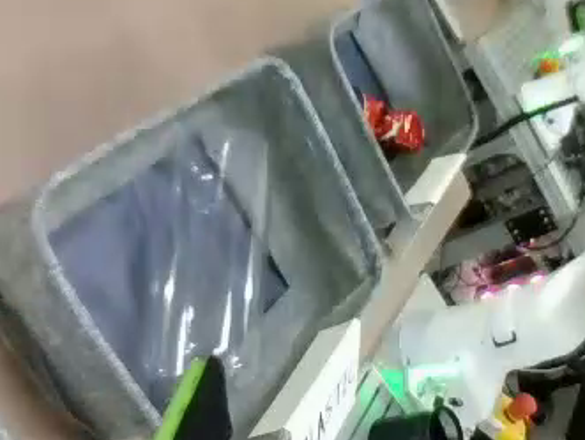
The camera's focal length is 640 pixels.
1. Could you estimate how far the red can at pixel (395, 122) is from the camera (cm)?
74.7 cm
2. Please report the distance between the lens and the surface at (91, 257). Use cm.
44.9 cm
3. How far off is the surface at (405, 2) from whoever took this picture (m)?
0.786 m
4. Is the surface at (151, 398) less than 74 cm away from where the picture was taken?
yes
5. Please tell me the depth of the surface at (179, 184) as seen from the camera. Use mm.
532 mm
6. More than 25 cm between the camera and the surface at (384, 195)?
yes
